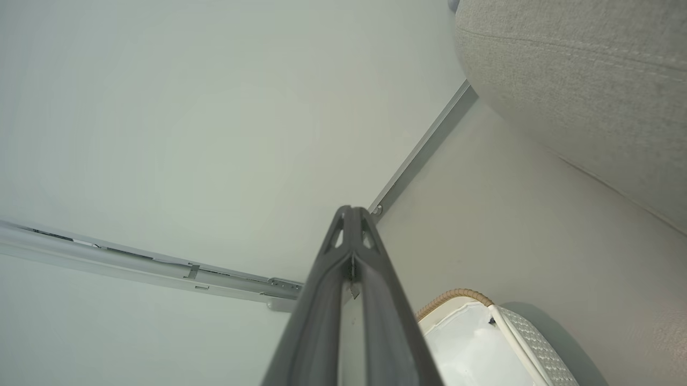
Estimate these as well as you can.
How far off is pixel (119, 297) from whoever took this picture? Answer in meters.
Estimated at 0.609 m.
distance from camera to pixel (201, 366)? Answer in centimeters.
59.7 cm or so.
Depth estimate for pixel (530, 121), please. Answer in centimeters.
About 28.6 cm.
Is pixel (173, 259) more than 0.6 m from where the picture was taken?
yes
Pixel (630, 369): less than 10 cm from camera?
no
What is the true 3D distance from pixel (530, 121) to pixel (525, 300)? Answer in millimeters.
roughly 313 mm
